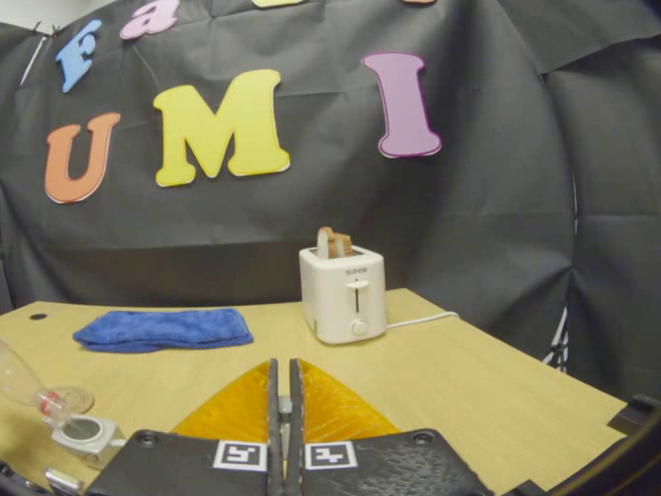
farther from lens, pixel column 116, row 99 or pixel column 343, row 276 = pixel column 116, row 99
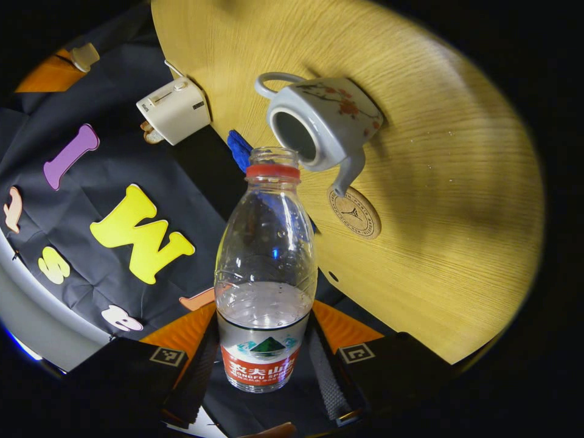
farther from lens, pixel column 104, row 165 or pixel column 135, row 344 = pixel column 104, row 165
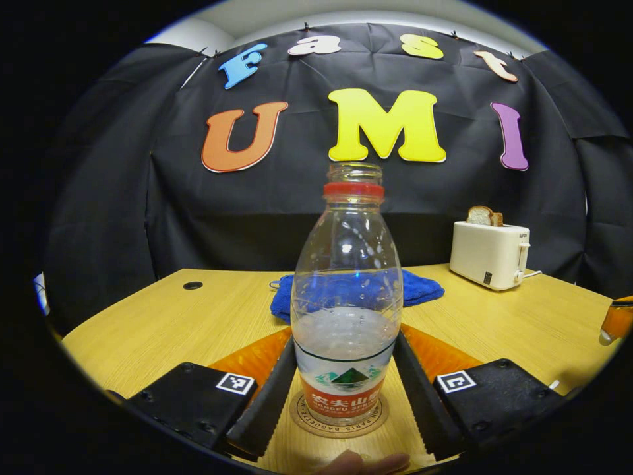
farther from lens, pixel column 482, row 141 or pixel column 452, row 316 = pixel column 482, row 141
